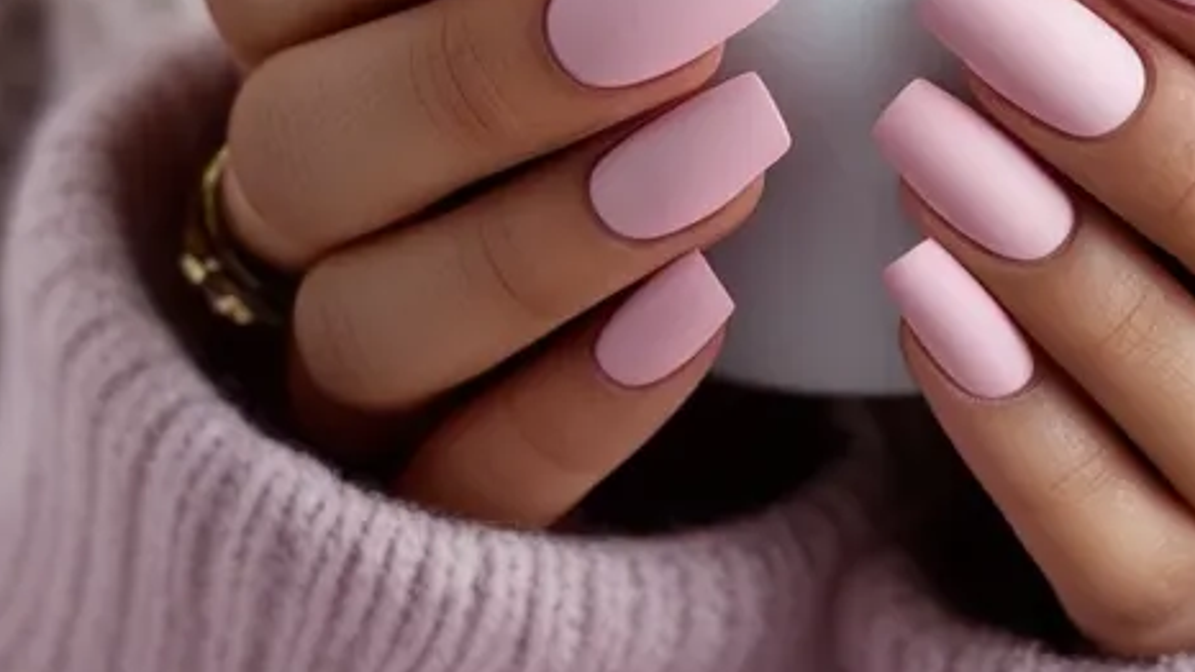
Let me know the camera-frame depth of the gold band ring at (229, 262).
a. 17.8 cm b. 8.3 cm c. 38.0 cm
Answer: c.
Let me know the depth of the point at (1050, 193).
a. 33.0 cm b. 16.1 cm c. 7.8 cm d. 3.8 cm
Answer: a.
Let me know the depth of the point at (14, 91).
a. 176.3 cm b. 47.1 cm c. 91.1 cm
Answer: b.
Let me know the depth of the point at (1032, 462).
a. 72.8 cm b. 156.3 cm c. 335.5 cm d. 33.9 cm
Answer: d.
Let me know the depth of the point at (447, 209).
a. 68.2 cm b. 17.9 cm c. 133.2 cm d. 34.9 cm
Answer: d.
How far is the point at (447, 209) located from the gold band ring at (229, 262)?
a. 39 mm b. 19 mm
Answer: a.
